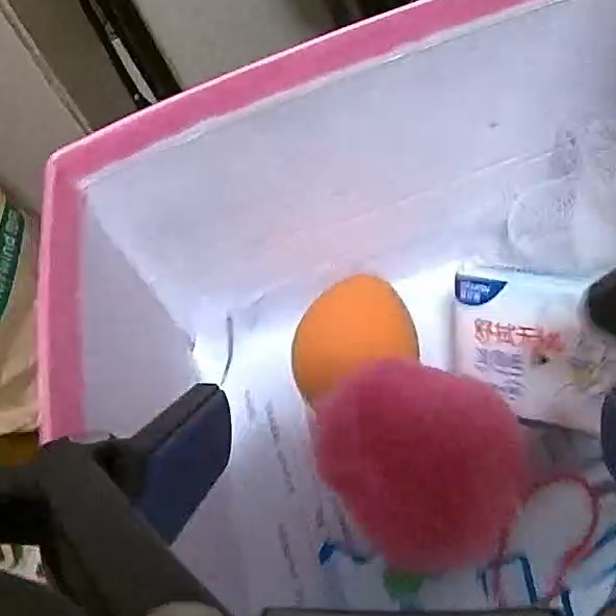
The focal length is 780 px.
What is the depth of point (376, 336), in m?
0.227
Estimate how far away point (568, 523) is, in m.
0.189
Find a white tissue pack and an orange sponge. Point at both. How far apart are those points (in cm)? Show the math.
White tissue pack: pixel (520, 335), depth: about 20.8 cm
Orange sponge: pixel (354, 340), depth: about 22.4 cm
Offset in the image plane: about 4.6 cm
Depth offset = 22.4 - 20.8 = 1.6 cm
Total distance = sqrt(offset in the image plane^2 + depth offset^2) = sqrt(4.6^2 + 1.6^2) = 4.9 cm
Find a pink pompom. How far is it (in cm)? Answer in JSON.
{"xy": [416, 465], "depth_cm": 17.5}
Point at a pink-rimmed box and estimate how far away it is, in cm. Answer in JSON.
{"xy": [109, 158], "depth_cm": 19.8}
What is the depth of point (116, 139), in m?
0.194
